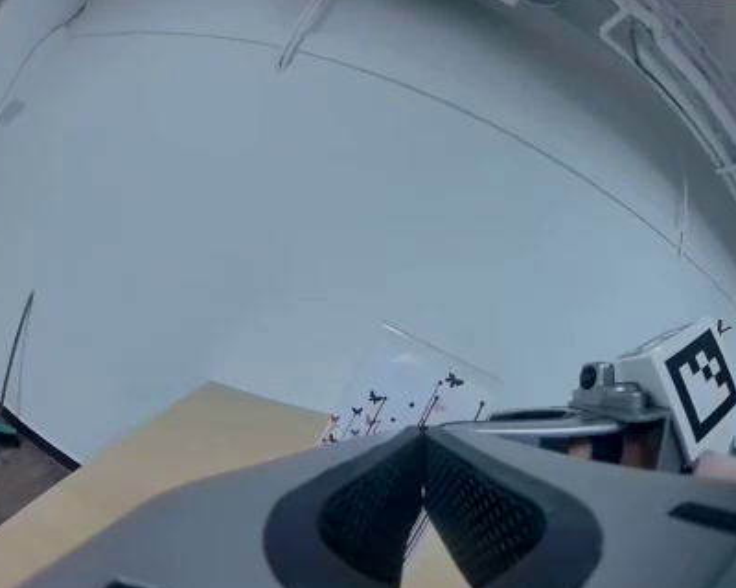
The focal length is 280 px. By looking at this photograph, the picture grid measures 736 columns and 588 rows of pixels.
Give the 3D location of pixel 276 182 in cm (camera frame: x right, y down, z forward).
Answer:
(-33.8, -39.9, 96.8)

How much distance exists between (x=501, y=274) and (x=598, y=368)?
3.148ft

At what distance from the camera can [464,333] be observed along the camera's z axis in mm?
1020

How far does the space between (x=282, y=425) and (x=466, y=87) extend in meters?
1.52

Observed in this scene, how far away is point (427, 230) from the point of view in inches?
39.67

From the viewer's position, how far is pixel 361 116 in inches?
38.91

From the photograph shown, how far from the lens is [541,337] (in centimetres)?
104.7

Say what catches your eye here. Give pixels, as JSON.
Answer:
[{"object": "card", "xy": [400, 394]}]

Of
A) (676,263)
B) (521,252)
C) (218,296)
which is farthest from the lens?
(676,263)

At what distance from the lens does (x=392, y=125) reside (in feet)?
3.27

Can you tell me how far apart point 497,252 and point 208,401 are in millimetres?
1156

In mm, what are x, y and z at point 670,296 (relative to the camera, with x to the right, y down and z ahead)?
(1884, 29, 1133)

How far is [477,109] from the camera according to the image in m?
1.02

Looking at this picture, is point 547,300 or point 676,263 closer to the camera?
point 547,300

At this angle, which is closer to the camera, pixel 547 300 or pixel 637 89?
pixel 547 300

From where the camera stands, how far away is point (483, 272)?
3.364ft

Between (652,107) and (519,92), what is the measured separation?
1399 millimetres

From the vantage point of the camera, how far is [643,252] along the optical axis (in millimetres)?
1107
